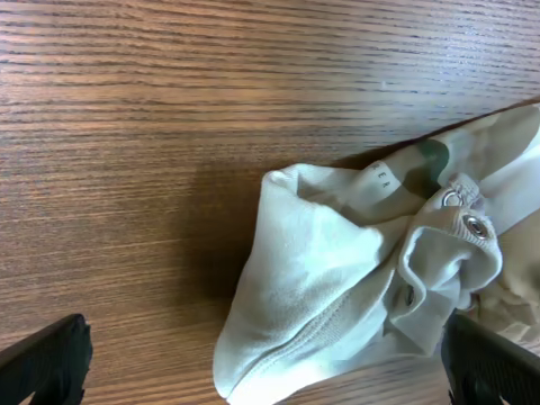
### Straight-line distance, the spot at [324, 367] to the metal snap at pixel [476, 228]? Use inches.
about 3.4 inches

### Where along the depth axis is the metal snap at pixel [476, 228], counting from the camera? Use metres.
about 0.150 metres

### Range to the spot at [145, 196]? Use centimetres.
about 14.0 centimetres

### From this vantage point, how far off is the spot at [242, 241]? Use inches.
about 6.3 inches

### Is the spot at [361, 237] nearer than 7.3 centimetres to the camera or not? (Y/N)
N

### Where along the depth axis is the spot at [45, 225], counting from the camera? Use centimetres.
about 13.3 centimetres

